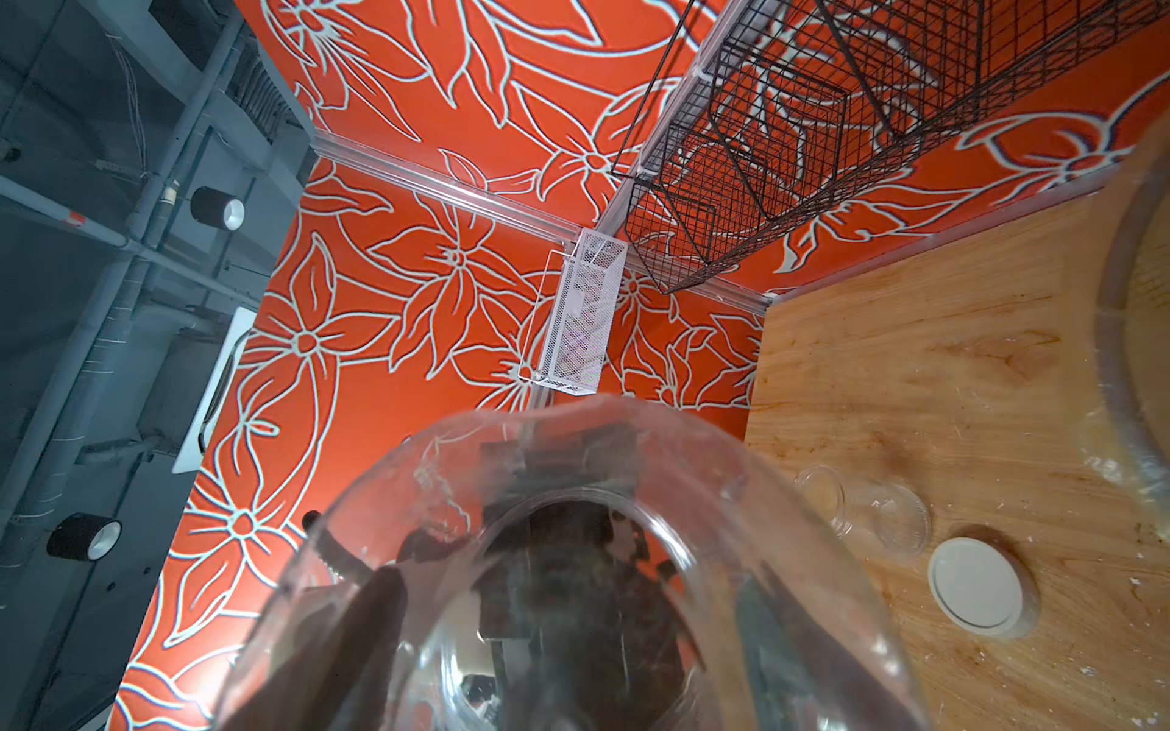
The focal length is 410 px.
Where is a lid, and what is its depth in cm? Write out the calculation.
Position in the image: (981, 585)
Endpoints: (964, 628), (1002, 551)
Apparent size = sqrt((1002 - 964)^2 + (628 - 551)^2) = 86 px
Real size ≈ 7.9 cm
Distance from the camera = focal length * real size / apparent size = 410 * 7.9 / 86 = 37.7 cm
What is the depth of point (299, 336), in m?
0.726
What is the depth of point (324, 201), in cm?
76.2
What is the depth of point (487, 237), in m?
0.821
